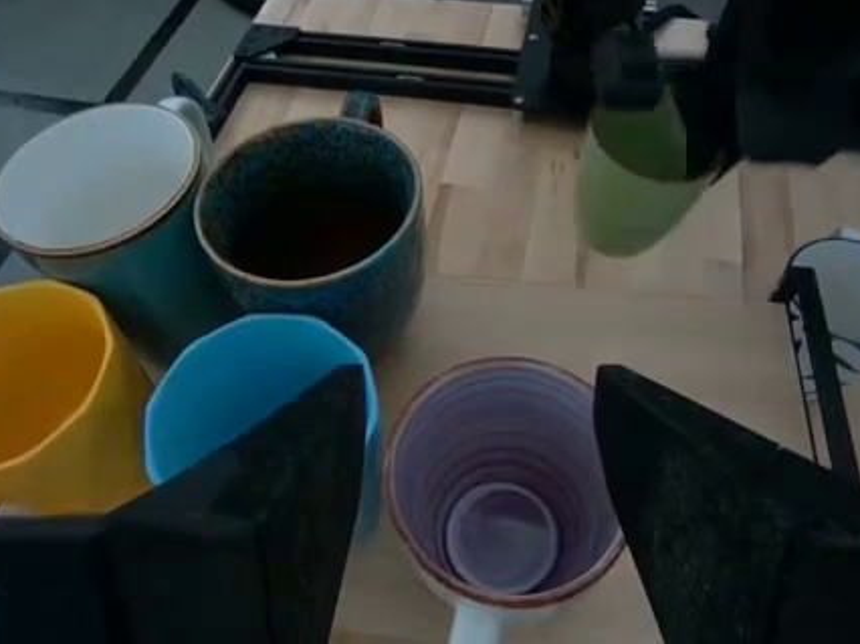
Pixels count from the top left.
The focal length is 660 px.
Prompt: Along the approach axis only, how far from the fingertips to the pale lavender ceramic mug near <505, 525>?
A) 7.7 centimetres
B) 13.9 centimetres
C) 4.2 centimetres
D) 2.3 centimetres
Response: B

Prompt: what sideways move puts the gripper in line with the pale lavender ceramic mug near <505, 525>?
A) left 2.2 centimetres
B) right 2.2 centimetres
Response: B

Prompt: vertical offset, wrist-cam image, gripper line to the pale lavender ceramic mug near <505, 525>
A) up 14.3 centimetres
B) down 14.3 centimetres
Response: B

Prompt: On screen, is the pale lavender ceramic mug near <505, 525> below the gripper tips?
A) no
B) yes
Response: B

